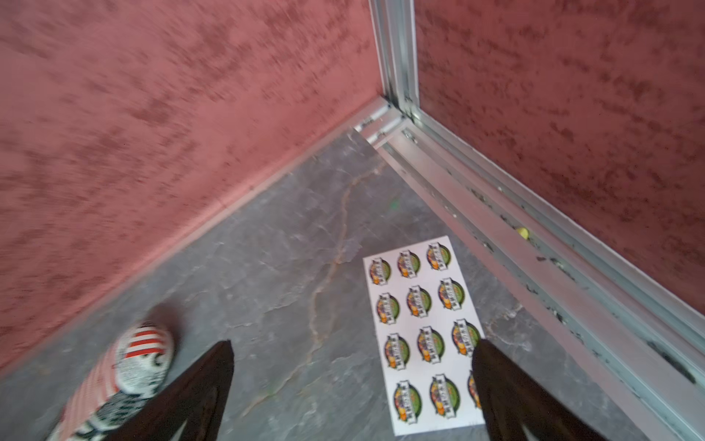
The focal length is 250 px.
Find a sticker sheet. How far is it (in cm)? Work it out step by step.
Pixel: (427, 323)
Endpoints: (378, 345), (480, 327)
Apparent size = √((480 - 378)² + (345 - 327)²) = 104 px
Physical size ≈ 7.7 cm
Depth = focal length × physical size / apparent size = 250 × 7.7 / 104 = 18.5 cm
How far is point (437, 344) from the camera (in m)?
0.18
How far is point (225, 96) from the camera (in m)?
0.25
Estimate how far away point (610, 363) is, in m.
0.15
